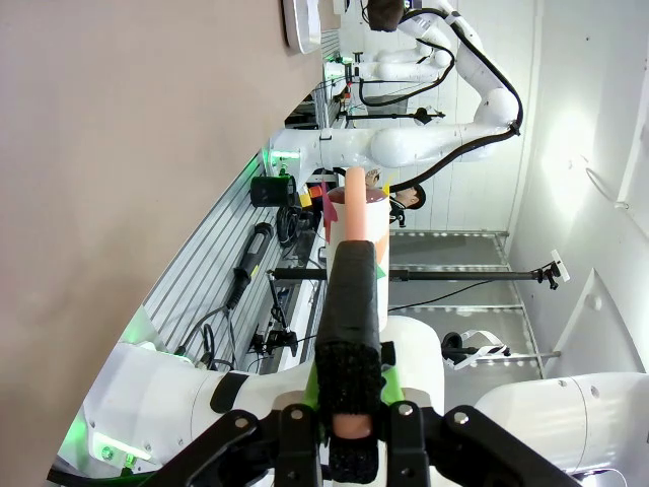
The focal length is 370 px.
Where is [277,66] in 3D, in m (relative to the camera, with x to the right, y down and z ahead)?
(-0.086, -0.332, 0.610)

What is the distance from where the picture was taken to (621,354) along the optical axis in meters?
1.793

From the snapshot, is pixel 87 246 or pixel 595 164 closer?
pixel 87 246

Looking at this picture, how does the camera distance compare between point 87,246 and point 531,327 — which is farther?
point 531,327

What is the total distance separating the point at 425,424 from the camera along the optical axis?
98 millimetres

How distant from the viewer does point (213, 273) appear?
695 millimetres

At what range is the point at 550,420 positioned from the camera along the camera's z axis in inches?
10.24

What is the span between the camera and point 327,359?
99mm

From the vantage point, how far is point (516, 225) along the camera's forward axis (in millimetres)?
3997

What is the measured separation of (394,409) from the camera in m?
0.100

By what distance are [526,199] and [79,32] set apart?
4.320 m

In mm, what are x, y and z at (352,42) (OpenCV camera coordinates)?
(276, -2055, 3258)

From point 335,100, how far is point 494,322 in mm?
2462

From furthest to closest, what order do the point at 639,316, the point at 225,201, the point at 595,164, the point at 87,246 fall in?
1. the point at 595,164
2. the point at 639,316
3. the point at 225,201
4. the point at 87,246

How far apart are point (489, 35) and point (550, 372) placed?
10.936ft

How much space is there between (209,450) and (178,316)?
528 mm

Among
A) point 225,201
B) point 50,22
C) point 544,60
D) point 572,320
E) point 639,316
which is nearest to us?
point 50,22

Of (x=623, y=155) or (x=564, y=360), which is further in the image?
(x=564, y=360)

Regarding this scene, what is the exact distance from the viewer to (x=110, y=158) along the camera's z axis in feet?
0.757

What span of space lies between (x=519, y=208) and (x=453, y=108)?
1.439 m

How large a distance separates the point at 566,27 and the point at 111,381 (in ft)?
12.232

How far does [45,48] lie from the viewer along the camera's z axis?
150 mm

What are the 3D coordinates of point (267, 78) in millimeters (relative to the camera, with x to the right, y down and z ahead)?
(-96, -285, 567)
